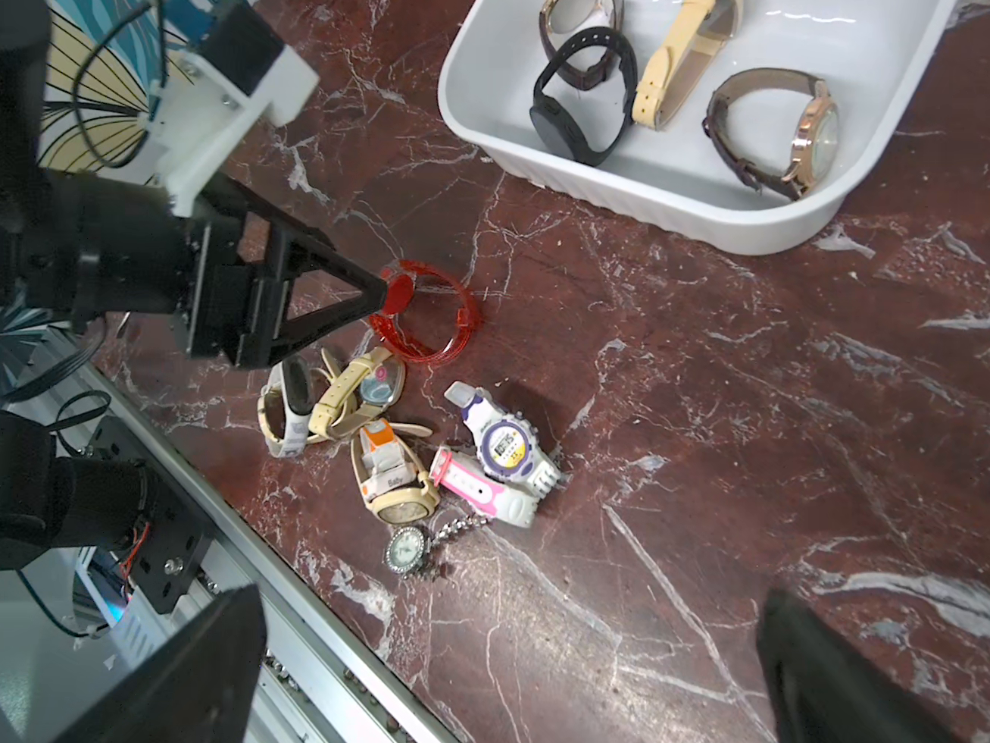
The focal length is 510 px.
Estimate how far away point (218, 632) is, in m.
0.084
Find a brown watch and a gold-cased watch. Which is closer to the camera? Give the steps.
Brown watch: at (818, 130), depth ≈ 24.1 cm
Gold-cased watch: at (707, 22), depth ≈ 30.3 cm
Depths: 24.1 < 30.3
Closer: brown watch
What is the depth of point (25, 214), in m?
0.191
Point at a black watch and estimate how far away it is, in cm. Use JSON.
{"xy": [560, 133], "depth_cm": 30.6}
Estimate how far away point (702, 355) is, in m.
0.274
